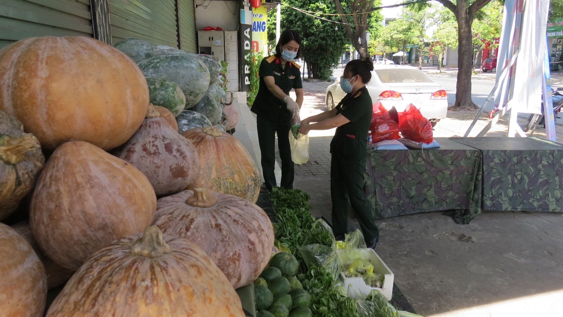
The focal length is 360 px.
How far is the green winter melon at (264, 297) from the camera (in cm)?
167.5
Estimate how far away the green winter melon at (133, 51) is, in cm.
312.1
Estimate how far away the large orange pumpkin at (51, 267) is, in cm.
106.3
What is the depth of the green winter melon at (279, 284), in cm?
185.8
